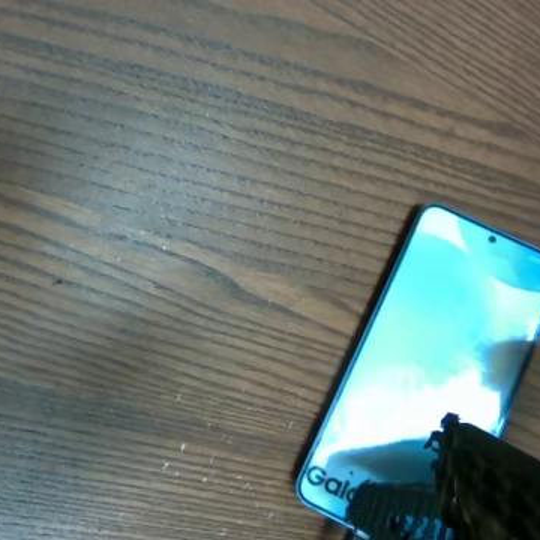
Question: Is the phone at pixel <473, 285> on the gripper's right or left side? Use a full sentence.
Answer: For alignment with the phone at pixel <473, 285>, the direction of travel is right.

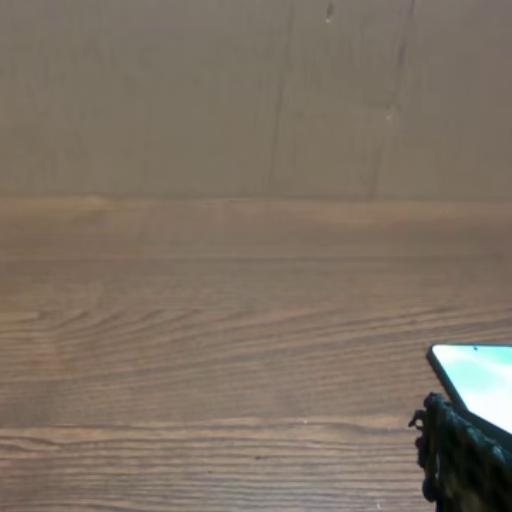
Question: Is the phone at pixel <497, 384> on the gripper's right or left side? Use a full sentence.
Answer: For alignment with the phone at pixel <497, 384>, the direction of travel is right.

